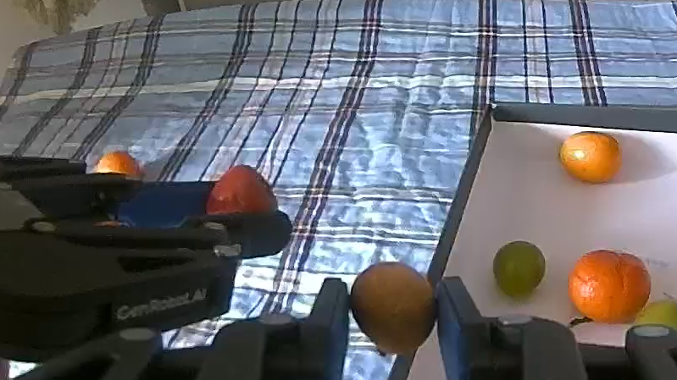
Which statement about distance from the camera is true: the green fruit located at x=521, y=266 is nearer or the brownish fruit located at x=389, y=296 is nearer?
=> the brownish fruit is nearer
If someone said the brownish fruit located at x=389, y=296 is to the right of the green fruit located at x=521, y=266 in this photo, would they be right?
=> no
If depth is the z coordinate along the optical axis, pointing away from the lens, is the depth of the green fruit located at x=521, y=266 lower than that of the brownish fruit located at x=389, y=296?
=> no
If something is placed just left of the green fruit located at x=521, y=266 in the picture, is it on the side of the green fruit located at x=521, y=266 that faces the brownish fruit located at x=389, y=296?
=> yes
